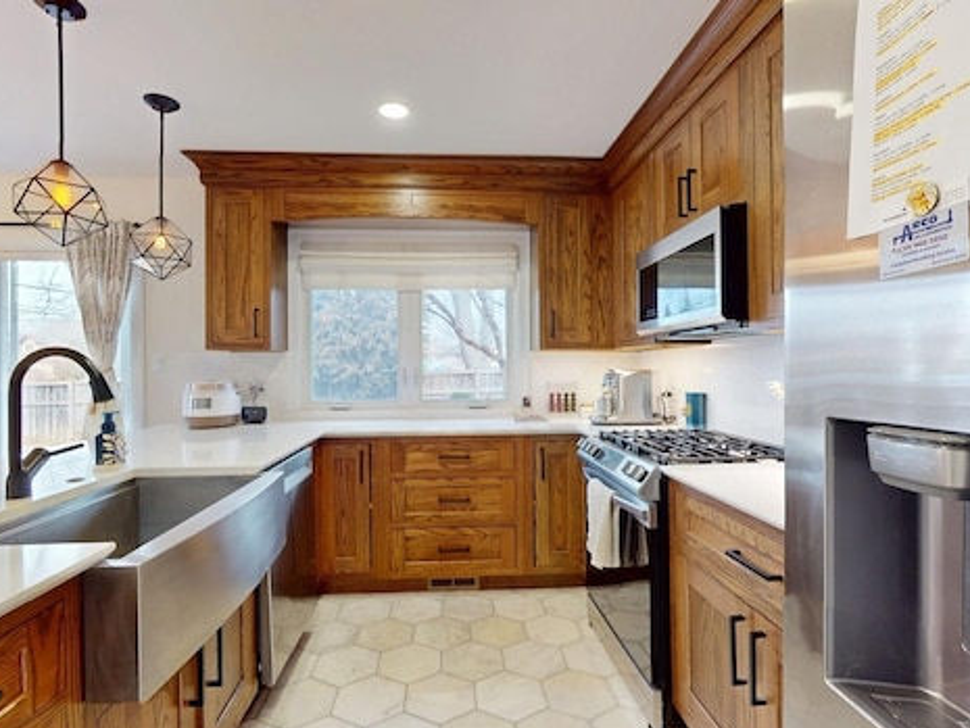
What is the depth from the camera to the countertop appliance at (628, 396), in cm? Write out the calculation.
Opposite edges: (591, 418), (657, 418)
Physical size parallel to the image plane ≈ 34.6 cm
Apparent size = 657 - 591 = 66 px
Focal length ≈ 550 px
Depth = focal length * physical size / apparent size = 550 * 34.6 / 66 = 288.3 cm
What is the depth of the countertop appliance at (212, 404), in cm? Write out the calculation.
Opposite edges: (182, 404), (242, 404)
Physical size parallel to the image plane ≈ 33.2 cm
Apparent size = 242 - 182 = 60 px
Depth = focal length * physical size / apparent size = 550 * 33.2 / 60 = 304.3 cm
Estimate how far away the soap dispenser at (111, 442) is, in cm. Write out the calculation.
Opposite edges: (107, 411), (110, 466)
Physical size parallel to the image plane ≈ 17.3 cm
Apparent size = sqrt((110 - 107)^2 + (466 - 411)^2) = 55 px
Depth = focal length * physical size / apparent size = 550 * 17.3 / 55 = 173.0 cm
